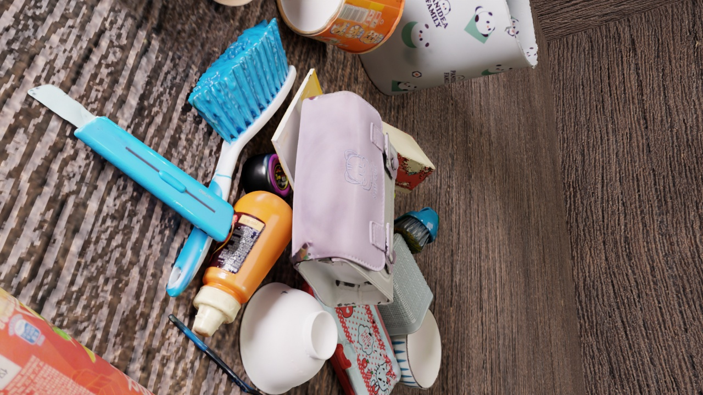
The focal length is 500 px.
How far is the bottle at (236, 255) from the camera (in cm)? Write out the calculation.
Opposite edges: (272, 193), (210, 336)
Actual size parallel to the image plane ≈ 15.0 cm
Size in the image = √((272 − 210)² + (336 − 193)²) = 156 px
Depth = focal length × actual size / size in the image = 500 × 15.0 / 156 = 48.1 cm
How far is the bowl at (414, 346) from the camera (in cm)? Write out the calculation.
Opposite edges: (429, 309), (409, 386)
Actual size parallel to the image plane ≈ 11.6 cm
Size in the image = √((429 − 409)² + (386 − 309)²) = 80 px
Depth = focal length × actual size / size in the image = 500 × 11.6 / 80 = 72.5 cm
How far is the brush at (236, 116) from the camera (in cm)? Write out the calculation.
Opposite edges: (283, 50), (165, 287)
Actual size parallel to the image plane ≈ 26.5 cm
Size in the image = √((283 − 165)² + (287 − 50)²) = 265 px
Depth = focal length × actual size / size in the image = 500 × 26.5 / 265 = 50.0 cm
